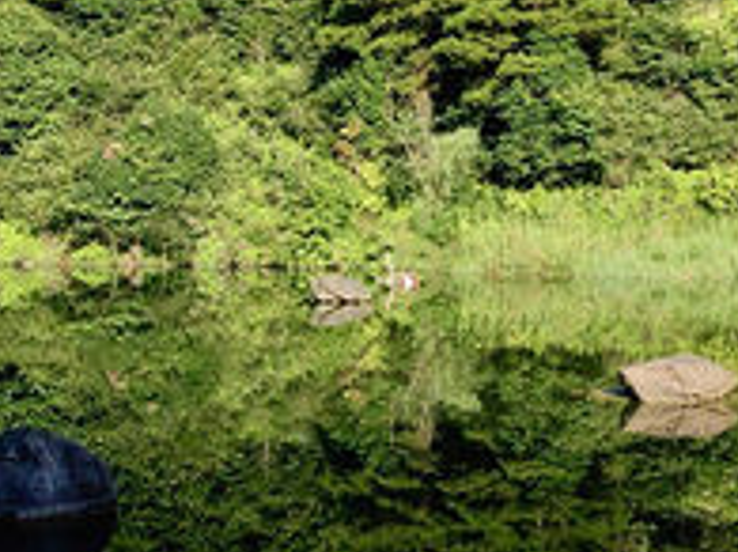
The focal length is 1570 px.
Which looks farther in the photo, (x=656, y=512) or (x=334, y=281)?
(x=334, y=281)

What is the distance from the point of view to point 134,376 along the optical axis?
24252 mm

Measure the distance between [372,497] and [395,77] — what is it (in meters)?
37.2

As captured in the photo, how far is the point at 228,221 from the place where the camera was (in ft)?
167

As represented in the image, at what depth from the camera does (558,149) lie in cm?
4667

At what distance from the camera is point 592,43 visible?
168 feet

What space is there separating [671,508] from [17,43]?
46702 mm

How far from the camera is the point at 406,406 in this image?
819 inches

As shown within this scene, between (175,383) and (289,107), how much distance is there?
31514mm

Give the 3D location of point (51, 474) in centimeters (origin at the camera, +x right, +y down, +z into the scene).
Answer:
(-294, 184, 1484)

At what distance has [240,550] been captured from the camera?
13406 mm

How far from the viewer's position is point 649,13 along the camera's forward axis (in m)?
50.1

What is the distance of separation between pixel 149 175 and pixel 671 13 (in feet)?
58.6

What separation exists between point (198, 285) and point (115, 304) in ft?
19.2

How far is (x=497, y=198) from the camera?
47551 mm

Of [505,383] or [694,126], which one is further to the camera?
[694,126]

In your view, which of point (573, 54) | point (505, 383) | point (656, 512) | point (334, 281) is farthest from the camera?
point (573, 54)

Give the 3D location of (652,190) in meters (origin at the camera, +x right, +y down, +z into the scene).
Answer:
(8.23, -2.47, 45.00)

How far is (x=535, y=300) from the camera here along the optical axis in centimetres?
3629

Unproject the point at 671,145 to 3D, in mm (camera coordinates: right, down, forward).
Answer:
(8929, -3848, 45686)

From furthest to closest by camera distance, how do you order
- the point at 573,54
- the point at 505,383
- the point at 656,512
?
the point at 573,54, the point at 505,383, the point at 656,512

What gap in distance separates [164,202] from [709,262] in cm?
1843
